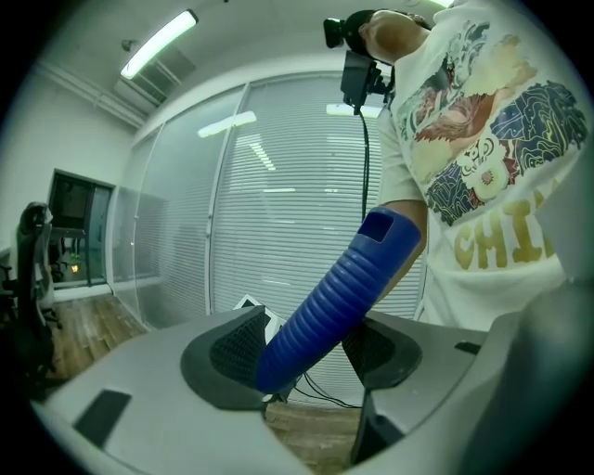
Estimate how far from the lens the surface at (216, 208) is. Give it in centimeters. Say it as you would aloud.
eighty-three centimetres

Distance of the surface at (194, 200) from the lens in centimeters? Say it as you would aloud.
eighty-five centimetres

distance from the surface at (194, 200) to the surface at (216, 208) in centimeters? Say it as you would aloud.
twenty-three centimetres

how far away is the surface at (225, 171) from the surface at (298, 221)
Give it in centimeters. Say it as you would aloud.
sixty-three centimetres

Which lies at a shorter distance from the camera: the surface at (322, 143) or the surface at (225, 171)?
the surface at (322, 143)

